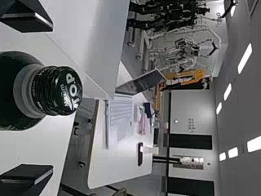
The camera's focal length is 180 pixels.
Question: Tell me the distance between pixel (173, 132) and the dark bottle near (13, 96). Use m. Leave out the unit.
Answer: 7.42

Question: Estimate the distance between the camera and the dark bottle near (13, 96). Use m. Leave out the unit.
Answer: 0.13

Question: Find the depth of pixel (173, 132). Use m. Leave out the unit.
Answer: 7.18

Question: What is the distance between the camera and pixel (181, 168) (m)? Leave out the unit.
Answer: 6.90

Question: From pixel (192, 176), how far is pixel (54, 104) (m)? Leave out the unit.
Answer: 7.70

Question: How much more distant than pixel (54, 104) is pixel (260, 132) (m)? Leave out the unit.
Answer: 3.56

Question: I'd like the distance from the camera to pixel (213, 133). Use m. Leave out the unit.
Answer: 6.79

